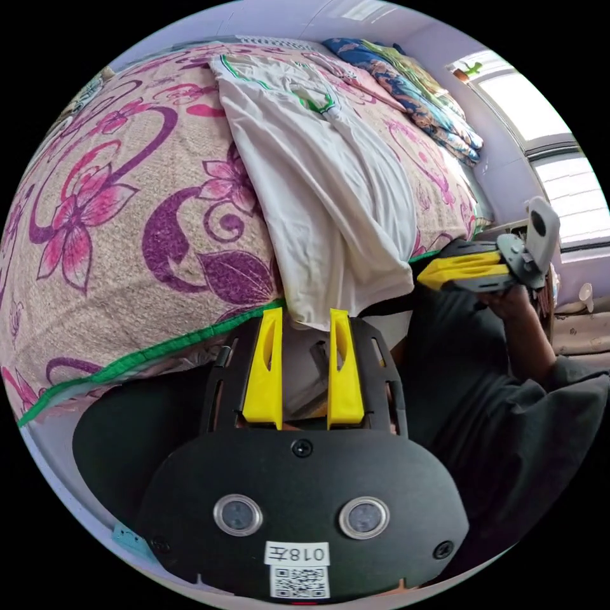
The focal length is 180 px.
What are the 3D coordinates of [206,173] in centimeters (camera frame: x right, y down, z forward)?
(-12.3, -16.8, 15.8)

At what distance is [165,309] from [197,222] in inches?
4.10

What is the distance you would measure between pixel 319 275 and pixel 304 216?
8.5 centimetres

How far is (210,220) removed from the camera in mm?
168

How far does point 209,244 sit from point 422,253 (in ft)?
1.709

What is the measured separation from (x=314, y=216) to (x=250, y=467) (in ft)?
0.839

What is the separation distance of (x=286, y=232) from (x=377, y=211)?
7.28 inches

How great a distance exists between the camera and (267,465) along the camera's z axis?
4.2 centimetres

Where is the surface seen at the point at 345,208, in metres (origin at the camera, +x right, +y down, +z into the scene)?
(0.056, -0.149, 0.233)

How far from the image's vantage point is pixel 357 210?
0.770 feet

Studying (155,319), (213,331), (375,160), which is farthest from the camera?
(375,160)

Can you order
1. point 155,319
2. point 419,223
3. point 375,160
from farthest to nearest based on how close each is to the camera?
point 419,223 → point 375,160 → point 155,319

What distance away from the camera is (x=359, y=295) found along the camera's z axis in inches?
11.89

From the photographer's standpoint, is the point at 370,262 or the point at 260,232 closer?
the point at 260,232

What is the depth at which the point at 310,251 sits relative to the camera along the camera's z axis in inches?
9.21

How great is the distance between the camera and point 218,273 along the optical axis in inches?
7.33

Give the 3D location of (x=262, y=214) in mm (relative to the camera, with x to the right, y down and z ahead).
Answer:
(-55, -118, 197)

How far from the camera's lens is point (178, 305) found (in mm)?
172

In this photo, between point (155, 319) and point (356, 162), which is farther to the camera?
point (356, 162)

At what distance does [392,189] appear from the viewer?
28.9cm

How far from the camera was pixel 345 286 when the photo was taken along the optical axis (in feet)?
0.928

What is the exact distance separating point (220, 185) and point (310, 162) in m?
0.132

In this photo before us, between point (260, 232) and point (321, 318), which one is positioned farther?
point (321, 318)
